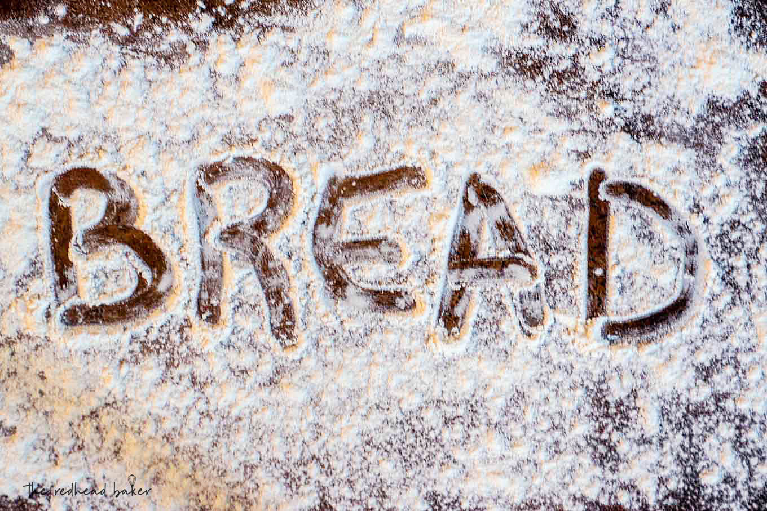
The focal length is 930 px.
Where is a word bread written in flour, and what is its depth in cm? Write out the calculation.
Pixel: (356, 249)
Edge pixels: (52, 240), (696, 263)
Size in the image = √((696 - 52)² + (263 - 240)²) = 644 px
Actual size ≈ 29.7 cm
Distance = focal length · actual size / size in the image = 930 · 29.7 / 644 = 42.9 cm
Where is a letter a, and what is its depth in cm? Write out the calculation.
Pixel: (486, 266)
Edge pixels: (477, 174), (528, 334)
Size in the image = √((528 - 477)² + (334 - 174)²) = 168 px
Actual size ≈ 7.7 cm
Distance = focal length · actual size / size in the image = 930 · 7.7 / 168 = 42.6 cm
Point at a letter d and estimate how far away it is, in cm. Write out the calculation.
Pixel: (600, 266)
Edge pixels: (600, 168), (648, 338)
Size in the image = √((648 - 600)² + (338 - 168)²) = 177 px
Actual size ≈ 8.1 cm
Distance = focal length · actual size / size in the image = 930 · 8.1 / 177 = 42.6 cm
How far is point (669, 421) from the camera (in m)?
0.43
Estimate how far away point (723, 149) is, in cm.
42.5
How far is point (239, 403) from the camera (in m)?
0.43
